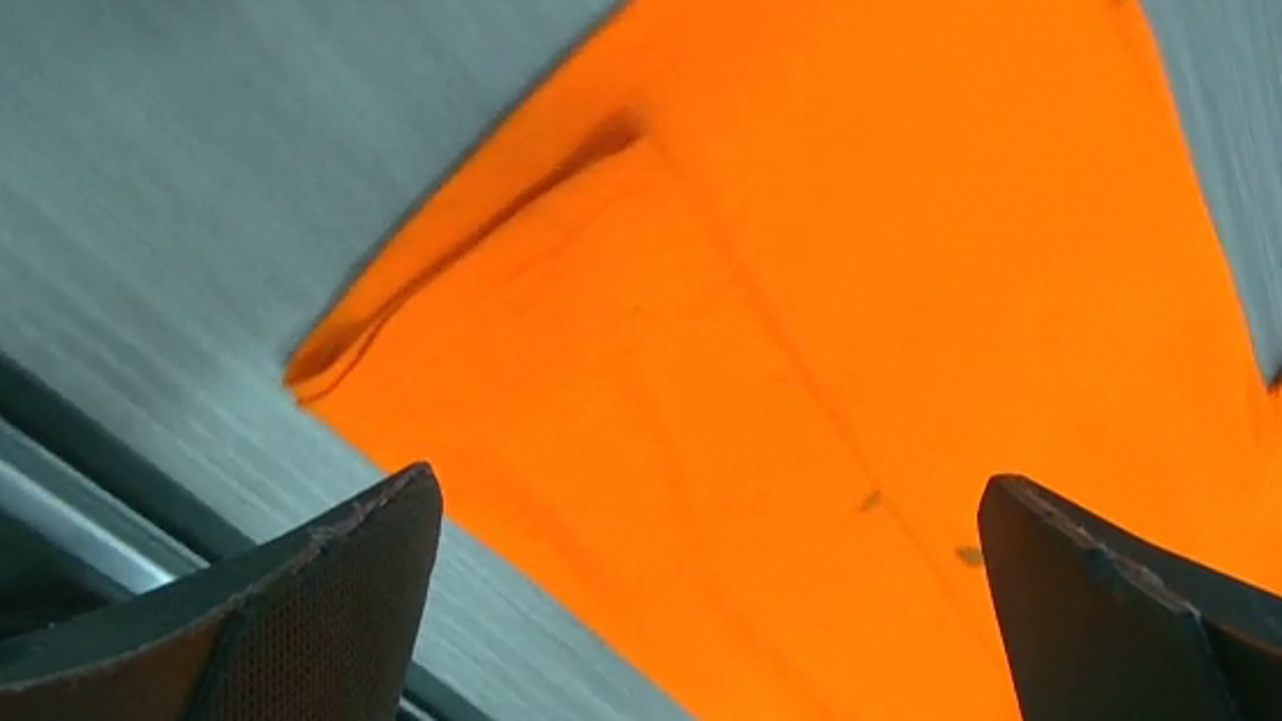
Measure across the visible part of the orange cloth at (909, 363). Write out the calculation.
Real size ≈ 31.2 cm
Edges: (648, 673), (1160, 68)
Apparent size = √((1160 − 648)² + (673 − 68)²) = 793 px
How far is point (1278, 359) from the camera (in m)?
0.47
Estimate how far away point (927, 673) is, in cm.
42.9
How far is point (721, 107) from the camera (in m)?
0.28
